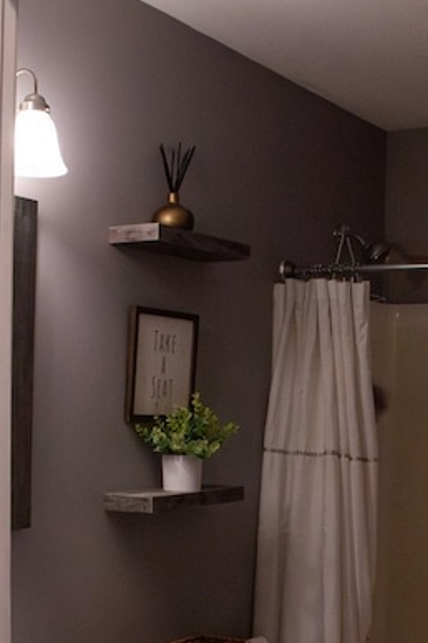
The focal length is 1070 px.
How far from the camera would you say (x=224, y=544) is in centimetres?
308

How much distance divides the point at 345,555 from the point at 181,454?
2.49 ft

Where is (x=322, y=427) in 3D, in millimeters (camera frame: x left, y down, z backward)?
(-327, 320, -3200)

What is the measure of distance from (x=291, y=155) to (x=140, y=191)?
801 mm

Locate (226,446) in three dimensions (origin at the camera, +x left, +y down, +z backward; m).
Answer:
(-0.04, 0.36, -3.10)

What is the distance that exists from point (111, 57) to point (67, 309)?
2.05 ft

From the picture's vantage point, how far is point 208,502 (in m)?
2.68

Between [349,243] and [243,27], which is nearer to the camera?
[243,27]

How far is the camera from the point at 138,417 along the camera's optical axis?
2.71 meters

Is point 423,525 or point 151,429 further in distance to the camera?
point 423,525

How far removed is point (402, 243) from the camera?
13.3 ft

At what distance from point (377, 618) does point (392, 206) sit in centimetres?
153

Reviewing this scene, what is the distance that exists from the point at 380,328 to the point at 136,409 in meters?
1.49

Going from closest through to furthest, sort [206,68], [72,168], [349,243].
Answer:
[72,168] < [206,68] < [349,243]

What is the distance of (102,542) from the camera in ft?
8.41

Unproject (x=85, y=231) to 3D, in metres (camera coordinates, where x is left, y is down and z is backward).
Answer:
(0.30, -0.20, -2.59)

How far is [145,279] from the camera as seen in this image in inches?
109

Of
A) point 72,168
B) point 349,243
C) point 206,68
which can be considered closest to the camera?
point 72,168

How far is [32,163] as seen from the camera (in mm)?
2271

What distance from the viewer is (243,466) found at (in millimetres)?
3196

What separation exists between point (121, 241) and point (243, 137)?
28.2 inches

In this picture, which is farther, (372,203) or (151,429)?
(372,203)

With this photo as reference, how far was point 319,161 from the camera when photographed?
11.8ft
